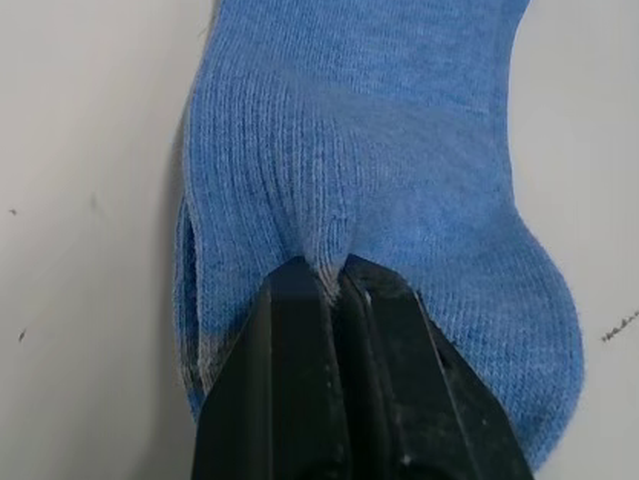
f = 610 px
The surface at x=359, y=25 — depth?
14.8 centimeters

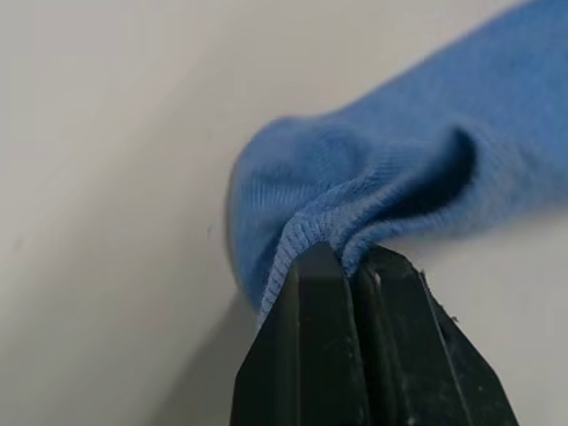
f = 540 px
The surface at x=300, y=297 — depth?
7.2 centimeters

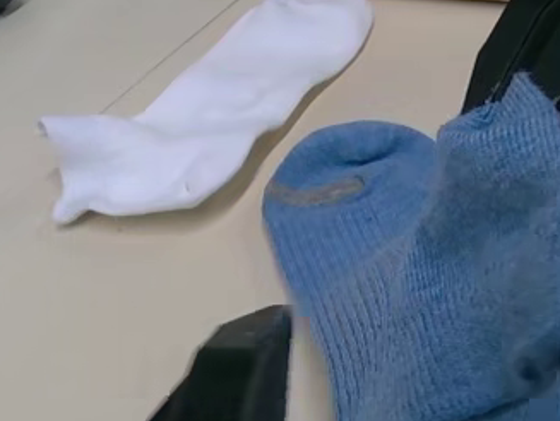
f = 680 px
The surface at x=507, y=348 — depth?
8.3 centimeters

